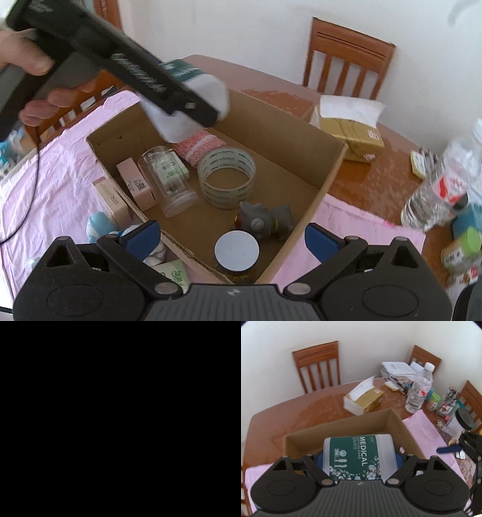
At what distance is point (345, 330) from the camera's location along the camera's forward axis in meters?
0.70

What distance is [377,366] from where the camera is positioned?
1123 millimetres

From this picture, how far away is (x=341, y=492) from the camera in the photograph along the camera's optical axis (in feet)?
0.16

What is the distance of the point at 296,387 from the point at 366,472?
1.09 m

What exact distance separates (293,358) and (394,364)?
94.4 cm

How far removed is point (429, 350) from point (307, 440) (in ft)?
4.30

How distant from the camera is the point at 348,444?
120 millimetres

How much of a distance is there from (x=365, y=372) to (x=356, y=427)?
1.00 meters

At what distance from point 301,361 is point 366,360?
63.0 cm

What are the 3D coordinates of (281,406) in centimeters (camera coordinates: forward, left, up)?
(43.7, 37.7, 7.3)

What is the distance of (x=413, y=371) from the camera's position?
93.5cm

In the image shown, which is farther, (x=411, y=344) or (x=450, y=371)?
(x=411, y=344)

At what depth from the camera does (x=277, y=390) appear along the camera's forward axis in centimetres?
82.2

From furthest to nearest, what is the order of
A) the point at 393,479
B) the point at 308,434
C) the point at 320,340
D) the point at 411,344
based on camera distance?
1. the point at 411,344
2. the point at 320,340
3. the point at 308,434
4. the point at 393,479

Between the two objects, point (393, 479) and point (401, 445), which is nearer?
point (393, 479)

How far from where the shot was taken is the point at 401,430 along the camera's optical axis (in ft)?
0.91

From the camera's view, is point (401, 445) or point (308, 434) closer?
point (308, 434)

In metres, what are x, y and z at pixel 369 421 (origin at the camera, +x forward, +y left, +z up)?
(0.301, -0.024, 0.002)

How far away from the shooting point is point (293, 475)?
6.0cm

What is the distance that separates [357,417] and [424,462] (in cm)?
20.3

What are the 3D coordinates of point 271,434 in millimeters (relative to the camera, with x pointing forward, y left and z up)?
(344, 361, -47)

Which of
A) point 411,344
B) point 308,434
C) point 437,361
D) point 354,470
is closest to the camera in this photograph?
point 354,470

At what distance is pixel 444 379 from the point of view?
2.680ft
